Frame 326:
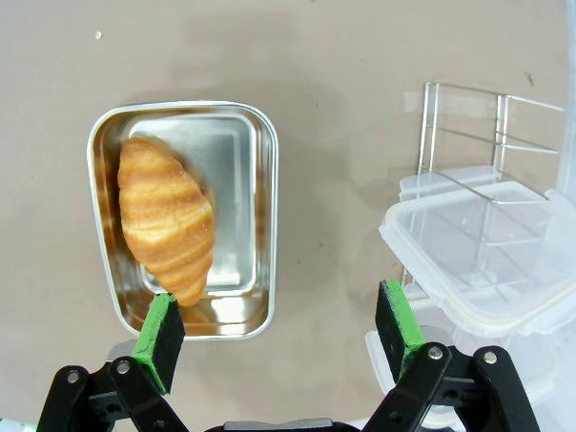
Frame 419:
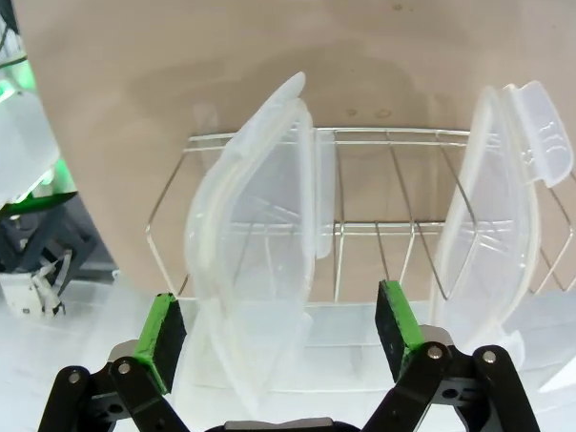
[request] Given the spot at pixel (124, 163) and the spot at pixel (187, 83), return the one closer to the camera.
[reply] the spot at pixel (187, 83)
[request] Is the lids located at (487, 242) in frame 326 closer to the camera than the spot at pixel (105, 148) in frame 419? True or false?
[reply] false
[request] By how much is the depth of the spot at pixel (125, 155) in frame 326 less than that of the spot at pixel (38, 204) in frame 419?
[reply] 25.1 cm
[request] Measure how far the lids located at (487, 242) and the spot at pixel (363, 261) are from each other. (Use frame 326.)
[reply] around 15.2 cm
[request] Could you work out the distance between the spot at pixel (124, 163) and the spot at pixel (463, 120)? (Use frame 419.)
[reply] around 28.1 cm
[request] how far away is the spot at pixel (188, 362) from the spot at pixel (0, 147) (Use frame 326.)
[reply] around 28.5 cm
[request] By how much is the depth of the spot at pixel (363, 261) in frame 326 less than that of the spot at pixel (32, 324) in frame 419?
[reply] 133.8 cm
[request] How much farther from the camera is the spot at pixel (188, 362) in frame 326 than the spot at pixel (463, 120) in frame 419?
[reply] 10.4 cm
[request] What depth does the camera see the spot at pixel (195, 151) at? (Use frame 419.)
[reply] around 27.0 cm
